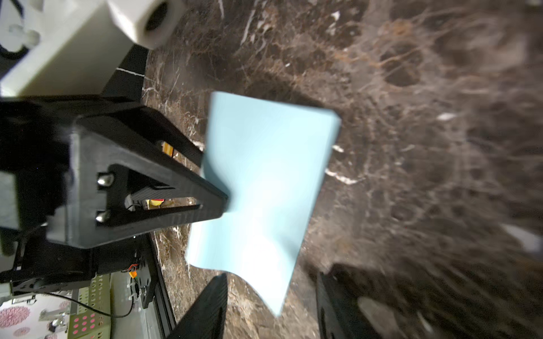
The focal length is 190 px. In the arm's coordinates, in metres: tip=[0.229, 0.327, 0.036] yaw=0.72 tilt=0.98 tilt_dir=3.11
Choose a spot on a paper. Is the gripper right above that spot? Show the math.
Paper: at (264, 164)
Where the gripper would land: (301, 271)
Gap right in the image ≈ -0.016 m
Gap up in the image ≈ 0.059 m
Image right, in the arm's axes = (cos(yaw), sin(yaw)) = (cos(0.72), sin(0.72)) = (0.752, 0.659)
Image up, in the arm's axes = (-sin(yaw), cos(yaw)) = (-0.659, 0.752)
Move = gap right · image right + gap up · image up = -0.016 · (0.752, 0.659) + 0.059 · (-0.659, 0.752) = (-0.051, 0.034) m
Goal = tip + move = (0.229, 0.327) + (-0.051, 0.034) = (0.178, 0.361) m
Length of the move = √((-0.051)² + 0.034²) = 0.061 m
Lined up (within 0.02 m)? 0.061 ≥ 0.02, so no
